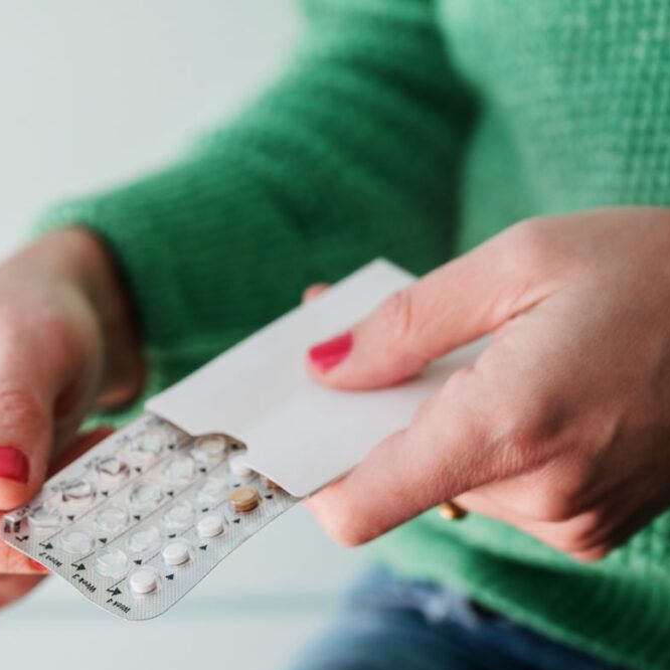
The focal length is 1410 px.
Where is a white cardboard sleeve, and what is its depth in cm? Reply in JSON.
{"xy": [295, 401], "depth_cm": 36.2}
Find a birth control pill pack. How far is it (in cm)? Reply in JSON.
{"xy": [218, 458], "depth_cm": 34.9}
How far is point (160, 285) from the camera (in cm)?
44.9
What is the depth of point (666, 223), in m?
0.34
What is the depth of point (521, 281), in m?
0.33
